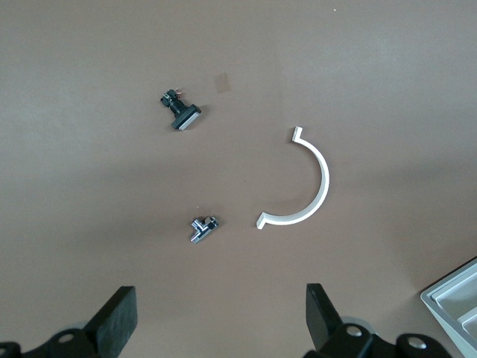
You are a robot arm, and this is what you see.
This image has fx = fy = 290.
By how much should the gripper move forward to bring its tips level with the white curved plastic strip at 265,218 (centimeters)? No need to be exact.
36 centimeters ahead.

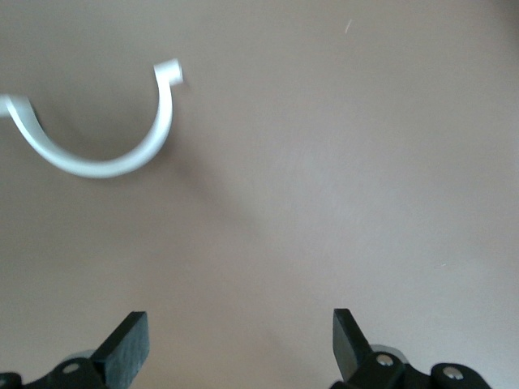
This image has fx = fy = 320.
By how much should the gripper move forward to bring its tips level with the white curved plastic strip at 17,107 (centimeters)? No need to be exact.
17 centimeters ahead.

